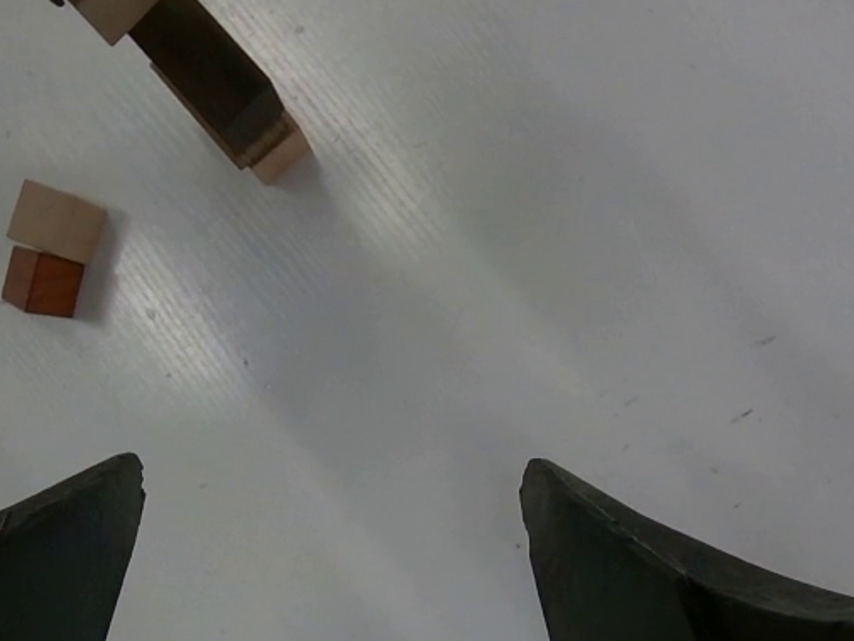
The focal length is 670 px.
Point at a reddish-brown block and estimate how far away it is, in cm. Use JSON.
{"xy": [41, 279], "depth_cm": 31.1}
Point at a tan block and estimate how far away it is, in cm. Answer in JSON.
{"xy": [53, 220], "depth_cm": 31.6}
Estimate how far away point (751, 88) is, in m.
0.31
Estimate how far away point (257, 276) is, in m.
0.34
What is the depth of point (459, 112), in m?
0.32
